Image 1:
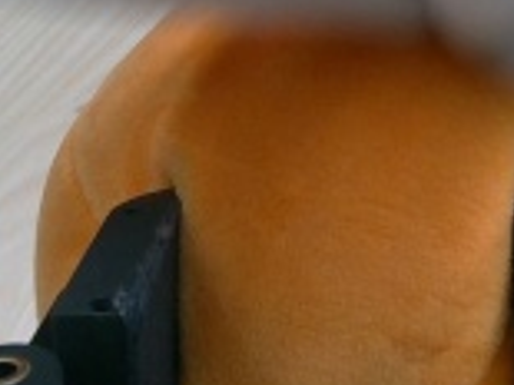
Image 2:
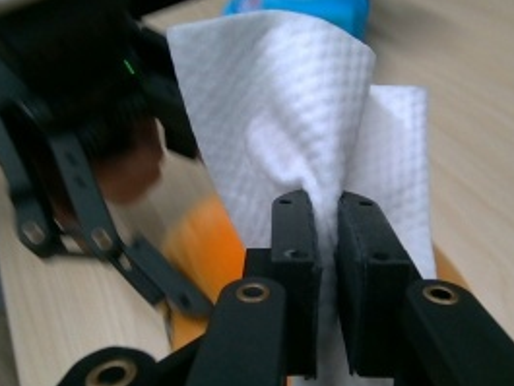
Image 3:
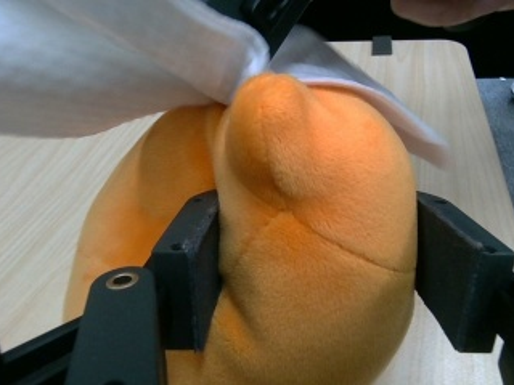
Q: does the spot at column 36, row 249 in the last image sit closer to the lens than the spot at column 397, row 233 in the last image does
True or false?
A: False.
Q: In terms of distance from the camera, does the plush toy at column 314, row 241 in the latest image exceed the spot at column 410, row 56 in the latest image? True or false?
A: False.
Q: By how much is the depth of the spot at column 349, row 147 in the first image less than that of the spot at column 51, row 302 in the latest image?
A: 109 mm.
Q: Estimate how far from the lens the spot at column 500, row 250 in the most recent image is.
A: Roughly 62 mm.
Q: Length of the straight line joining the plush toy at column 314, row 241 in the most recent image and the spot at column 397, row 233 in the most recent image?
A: Roughly 21 mm.
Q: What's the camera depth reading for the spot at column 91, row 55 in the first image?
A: Roughly 332 mm.
